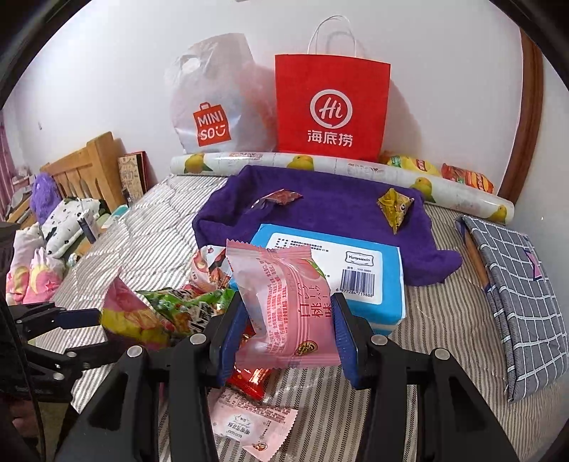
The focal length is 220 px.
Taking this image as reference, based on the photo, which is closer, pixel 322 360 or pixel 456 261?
pixel 322 360

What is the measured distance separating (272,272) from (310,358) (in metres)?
0.045

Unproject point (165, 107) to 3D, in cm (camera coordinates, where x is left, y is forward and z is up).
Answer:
(40.3, 52.7, 43.8)

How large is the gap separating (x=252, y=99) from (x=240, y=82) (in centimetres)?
5.1

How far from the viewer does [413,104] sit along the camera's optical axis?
0.399 meters

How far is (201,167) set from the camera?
1.485ft

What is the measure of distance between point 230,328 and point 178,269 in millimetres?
224

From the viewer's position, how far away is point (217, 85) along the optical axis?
34.4 cm

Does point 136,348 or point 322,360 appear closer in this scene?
point 136,348

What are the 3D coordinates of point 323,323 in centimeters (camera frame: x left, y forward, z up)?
(-1.5, 9.4, -3.7)

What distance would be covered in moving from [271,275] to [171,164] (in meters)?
0.502

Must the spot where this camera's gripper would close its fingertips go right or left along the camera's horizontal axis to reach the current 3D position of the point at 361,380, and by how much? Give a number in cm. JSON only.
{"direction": "right", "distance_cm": 2.3}

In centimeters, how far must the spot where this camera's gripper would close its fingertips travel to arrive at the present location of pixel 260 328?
3.7

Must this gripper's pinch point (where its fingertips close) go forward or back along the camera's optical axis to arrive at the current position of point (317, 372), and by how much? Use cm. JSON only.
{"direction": "forward", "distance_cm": 4.5}

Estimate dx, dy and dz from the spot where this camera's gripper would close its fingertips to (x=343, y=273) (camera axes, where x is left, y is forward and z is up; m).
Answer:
(-0.046, 0.059, 0.008)

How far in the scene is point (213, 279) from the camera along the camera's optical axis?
20.6 cm

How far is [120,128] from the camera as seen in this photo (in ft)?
1.970

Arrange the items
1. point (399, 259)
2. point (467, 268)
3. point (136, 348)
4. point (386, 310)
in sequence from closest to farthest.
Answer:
point (136, 348) < point (386, 310) < point (399, 259) < point (467, 268)

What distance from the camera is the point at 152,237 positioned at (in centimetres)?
31.7

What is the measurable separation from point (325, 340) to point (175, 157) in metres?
0.540

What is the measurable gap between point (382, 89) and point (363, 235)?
0.288 meters

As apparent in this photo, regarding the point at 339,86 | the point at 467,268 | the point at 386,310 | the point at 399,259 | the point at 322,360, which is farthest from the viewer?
the point at 339,86

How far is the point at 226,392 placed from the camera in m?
0.153

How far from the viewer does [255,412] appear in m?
0.132

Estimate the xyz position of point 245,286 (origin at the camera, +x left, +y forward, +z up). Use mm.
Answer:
(21, 104, -22)

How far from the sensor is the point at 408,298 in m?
0.234

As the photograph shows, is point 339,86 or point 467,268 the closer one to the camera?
point 467,268
